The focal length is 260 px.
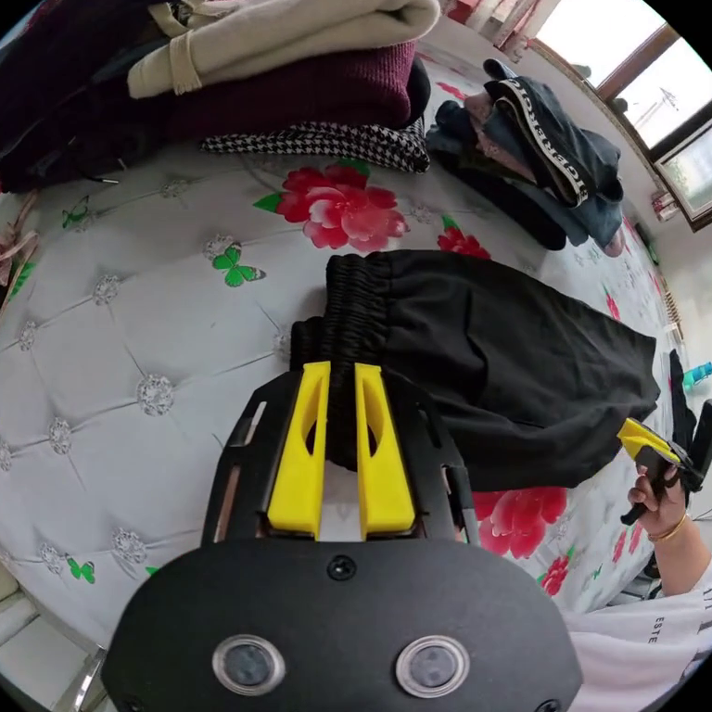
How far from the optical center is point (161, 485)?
173 mm

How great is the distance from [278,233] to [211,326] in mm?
127

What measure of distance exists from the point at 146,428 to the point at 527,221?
2.081 ft

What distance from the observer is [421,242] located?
0.317m

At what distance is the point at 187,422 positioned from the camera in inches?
7.65

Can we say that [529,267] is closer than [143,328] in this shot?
No

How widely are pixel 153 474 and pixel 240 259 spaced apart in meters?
0.225

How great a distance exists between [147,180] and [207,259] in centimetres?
18.7

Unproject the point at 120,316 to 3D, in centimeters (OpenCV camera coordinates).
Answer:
(-23.5, -4.2, 19.5)

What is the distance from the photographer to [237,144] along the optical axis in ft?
0.851

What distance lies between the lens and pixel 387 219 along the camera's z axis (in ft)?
1.023

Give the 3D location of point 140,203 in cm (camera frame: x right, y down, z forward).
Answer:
(-26.9, -19.5, 22.5)

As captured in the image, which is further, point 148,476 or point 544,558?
point 544,558

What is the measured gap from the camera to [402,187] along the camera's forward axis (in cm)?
33.9

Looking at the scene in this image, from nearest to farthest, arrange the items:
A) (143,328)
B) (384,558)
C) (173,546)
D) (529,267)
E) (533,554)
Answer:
1. (384,558)
2. (173,546)
3. (143,328)
4. (533,554)
5. (529,267)

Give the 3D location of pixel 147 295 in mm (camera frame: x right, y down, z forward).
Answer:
(-209, -63, 208)

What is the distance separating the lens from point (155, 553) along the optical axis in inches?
5.93

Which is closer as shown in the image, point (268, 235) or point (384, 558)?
point (384, 558)

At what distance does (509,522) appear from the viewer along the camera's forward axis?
0.817 feet

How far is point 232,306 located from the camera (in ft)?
0.757

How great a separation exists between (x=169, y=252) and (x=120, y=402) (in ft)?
0.533

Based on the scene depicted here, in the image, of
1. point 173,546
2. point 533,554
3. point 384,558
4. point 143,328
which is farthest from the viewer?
point 533,554

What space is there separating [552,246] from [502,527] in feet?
1.607
